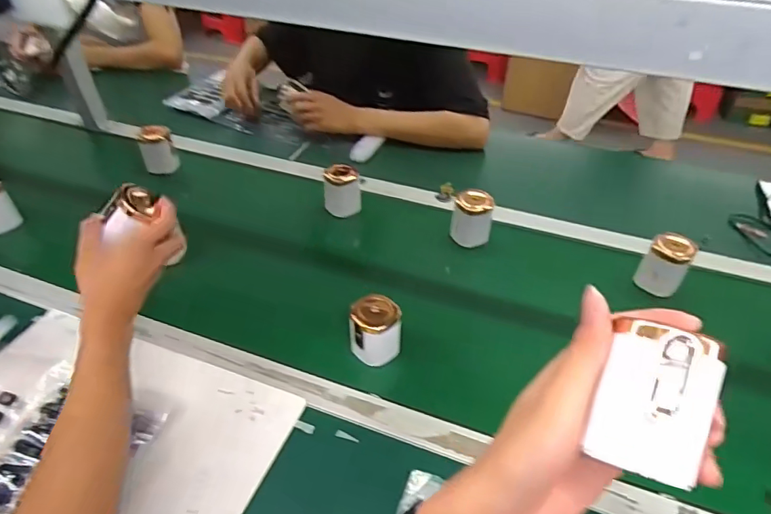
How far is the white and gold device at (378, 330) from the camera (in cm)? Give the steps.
Edge pixels: (375, 293), (375, 367)
Physical span ≈ 9.2 cm
Apparent span = 367 - 293 = 74 px
Focal length ≈ 490 px
Depth = focal length × physical span / apparent span = 490 × 9.2 / 74 = 60.9 cm
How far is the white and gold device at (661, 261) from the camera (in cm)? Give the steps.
Edge pixels: (680, 234), (649, 294)
Physical span ≈ 9.6 cm
Apparent span = √((680 - 649)² + (294 - 234)²) = 68 px
Depth = focal length × physical span / apparent span = 490 × 9.6 / 68 = 69.2 cm
